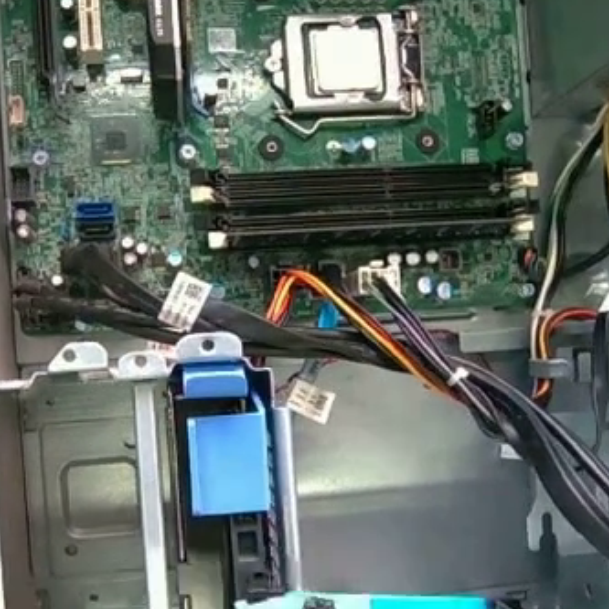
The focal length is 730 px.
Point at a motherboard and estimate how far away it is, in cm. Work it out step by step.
Pixel: (247, 99)
Edge pixels: (6, 117), (525, 117)
Span in the image = 525 - 6 = 519 px
Real span ≈ 24.4 cm
Distance from the camera = focal length * real span / span in the image = 730 * 24.4 / 519 = 34.3 cm
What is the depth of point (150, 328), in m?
0.272
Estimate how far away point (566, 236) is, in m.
0.356
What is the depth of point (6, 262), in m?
0.310
